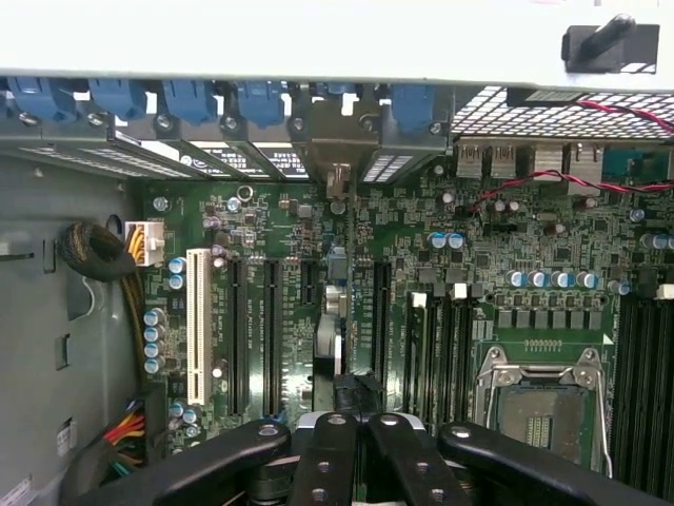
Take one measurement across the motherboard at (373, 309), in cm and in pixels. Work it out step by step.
Actual size ≈ 27.5 cm
Edges: (146, 298), (624, 323)
Apparent size = √((624 − 146)² + (323 − 298)²) = 479 px
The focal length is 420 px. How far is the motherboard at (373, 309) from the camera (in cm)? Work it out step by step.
Depth = focal length × actual size / apparent size = 420 × 27.5 / 479 = 24.1 cm
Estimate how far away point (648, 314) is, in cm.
23.6
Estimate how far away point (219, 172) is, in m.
0.205
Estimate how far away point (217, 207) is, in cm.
23.3
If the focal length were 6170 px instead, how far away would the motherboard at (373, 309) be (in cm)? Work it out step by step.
Depth = focal length × actual size / apparent size = 6170 × 27.5 / 479 = 354.2 cm
